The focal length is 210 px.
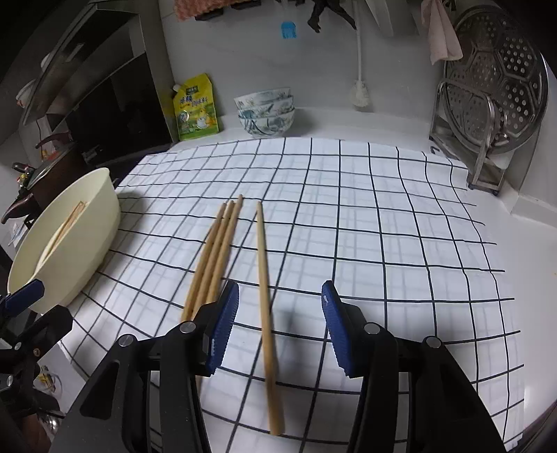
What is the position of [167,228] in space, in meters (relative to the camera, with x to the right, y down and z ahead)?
(-0.145, -0.012, 0.250)

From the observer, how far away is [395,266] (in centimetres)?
17.7

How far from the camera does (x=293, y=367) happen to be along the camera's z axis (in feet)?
0.433

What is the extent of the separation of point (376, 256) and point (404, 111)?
413mm

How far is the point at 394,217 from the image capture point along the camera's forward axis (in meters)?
0.219

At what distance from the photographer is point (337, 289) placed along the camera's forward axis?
172 mm

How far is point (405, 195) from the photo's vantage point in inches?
9.56

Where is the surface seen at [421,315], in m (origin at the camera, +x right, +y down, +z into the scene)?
(0.117, 0.064, 0.140)

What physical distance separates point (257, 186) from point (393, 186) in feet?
0.620

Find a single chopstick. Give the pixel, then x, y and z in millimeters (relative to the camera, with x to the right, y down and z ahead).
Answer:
(266, 279), at (-12, 37, 186)

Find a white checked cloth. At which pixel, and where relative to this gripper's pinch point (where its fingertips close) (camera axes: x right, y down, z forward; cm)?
(382, 216), offset (11.6, -6.0, 9.4)

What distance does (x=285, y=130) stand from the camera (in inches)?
15.19

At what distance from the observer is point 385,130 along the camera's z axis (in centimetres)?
41.2

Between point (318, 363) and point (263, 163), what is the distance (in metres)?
0.292

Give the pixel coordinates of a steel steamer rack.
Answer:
(494, 91)

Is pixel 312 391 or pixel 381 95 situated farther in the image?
pixel 381 95

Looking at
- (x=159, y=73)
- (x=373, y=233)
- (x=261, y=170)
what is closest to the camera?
(x=373, y=233)

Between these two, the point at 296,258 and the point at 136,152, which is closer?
the point at 296,258

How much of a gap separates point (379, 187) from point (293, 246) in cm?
15.2

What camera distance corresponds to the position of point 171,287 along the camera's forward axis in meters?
0.188
